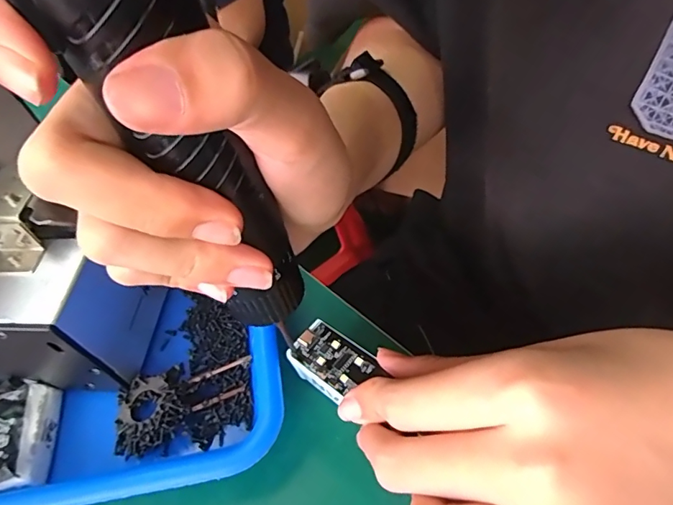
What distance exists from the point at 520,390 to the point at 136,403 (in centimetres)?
20.4

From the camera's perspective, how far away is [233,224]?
14.7 cm

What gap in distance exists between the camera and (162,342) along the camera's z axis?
0.959ft

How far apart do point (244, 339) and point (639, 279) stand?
23.3 cm

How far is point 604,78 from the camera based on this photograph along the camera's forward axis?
235 millimetres

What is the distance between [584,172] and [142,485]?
11.00 inches

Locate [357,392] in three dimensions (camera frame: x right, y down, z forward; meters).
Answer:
(0.009, 0.061, 0.208)

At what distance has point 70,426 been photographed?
0.27 m

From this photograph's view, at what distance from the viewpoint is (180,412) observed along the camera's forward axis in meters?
0.25

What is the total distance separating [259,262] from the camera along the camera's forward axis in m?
0.16

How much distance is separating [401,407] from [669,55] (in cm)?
18.8

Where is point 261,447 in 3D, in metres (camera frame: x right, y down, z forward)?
(-0.035, 0.091, 0.222)

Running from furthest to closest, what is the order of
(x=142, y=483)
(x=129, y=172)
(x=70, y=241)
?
(x=70, y=241)
(x=142, y=483)
(x=129, y=172)

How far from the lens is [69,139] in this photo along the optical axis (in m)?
0.13

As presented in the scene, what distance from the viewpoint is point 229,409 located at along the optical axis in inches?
10.19

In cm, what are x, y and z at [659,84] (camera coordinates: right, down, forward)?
(14.6, -7.5, 22.1)

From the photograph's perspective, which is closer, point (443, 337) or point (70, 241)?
point (70, 241)

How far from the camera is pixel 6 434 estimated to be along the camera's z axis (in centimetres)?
24.7

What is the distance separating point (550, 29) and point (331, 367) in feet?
0.64

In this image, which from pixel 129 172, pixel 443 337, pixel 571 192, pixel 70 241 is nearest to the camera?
pixel 129 172

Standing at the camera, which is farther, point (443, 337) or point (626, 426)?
point (443, 337)

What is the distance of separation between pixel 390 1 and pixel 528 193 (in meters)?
0.14
